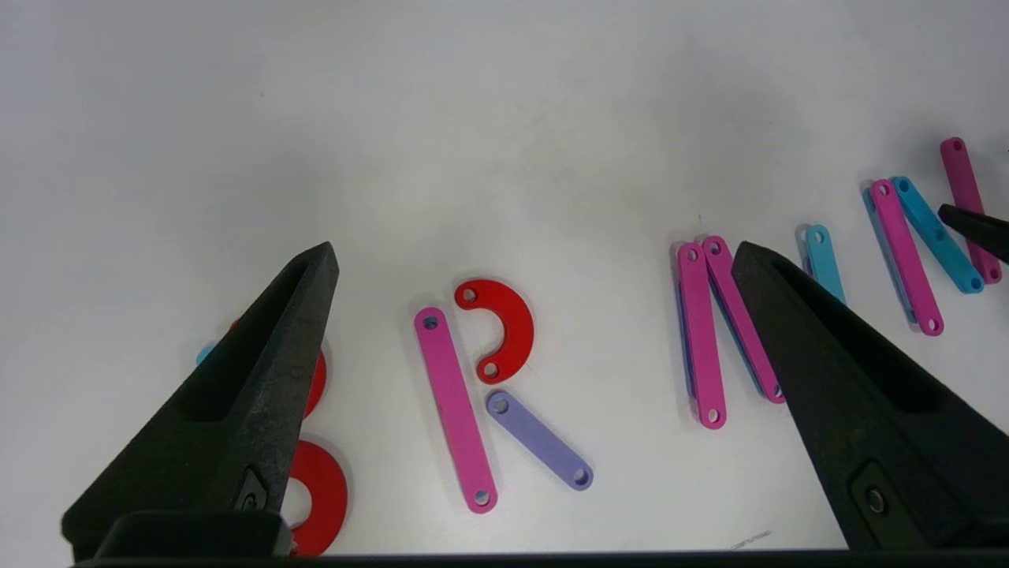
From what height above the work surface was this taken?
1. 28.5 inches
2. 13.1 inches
2

